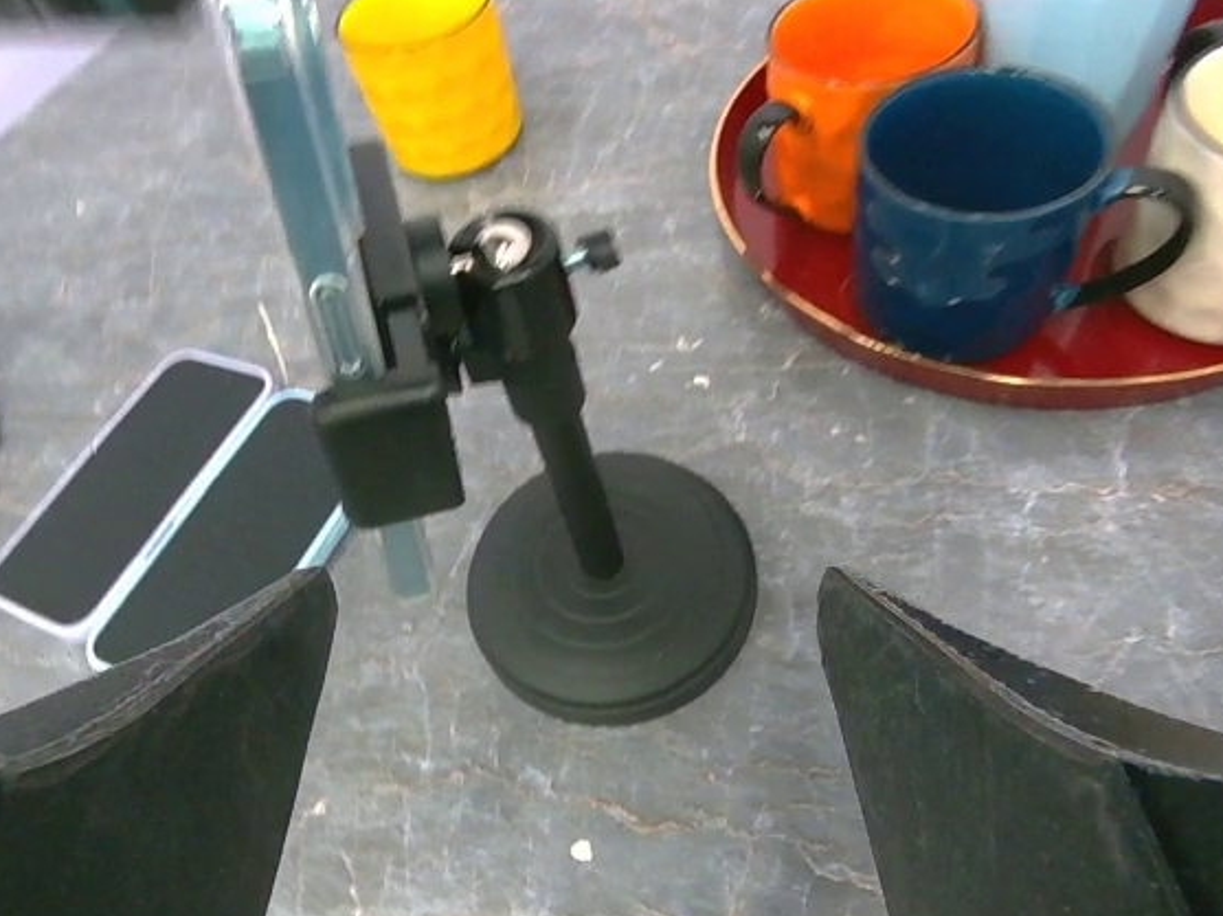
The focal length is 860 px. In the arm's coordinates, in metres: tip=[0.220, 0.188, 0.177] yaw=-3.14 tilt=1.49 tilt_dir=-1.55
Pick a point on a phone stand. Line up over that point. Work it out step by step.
Phone stand: at (611, 587)
Spot straight below the gripper: (674, 823)
Gap right in the picture ≈ -0.017 m
Gap up in the picture ≈ 0.080 m
Picture right, in the arm's axes = (cos(yaw), sin(yaw)) = (cos(-3.14), sin(-3.14)) = (-1.000, -0.002)
Picture up, in the arm's axes = (-sin(yaw), cos(yaw)) = (0.002, -1.000)
Move = gap right × picture right + gap up × picture up = -0.017 × (-1.000, -0.002) + 0.080 × (0.002, -1.000) = (0.017, -0.080) m
New position = tip + move = (0.220, 0.188) + (0.017, -0.080) = (0.237, 0.108) m
Distance to move = √(0.017² + (-0.080)²) = 0.082 m
Lined up before the move (within 0.02 m)? 0.082 ≥ 0.02, so no
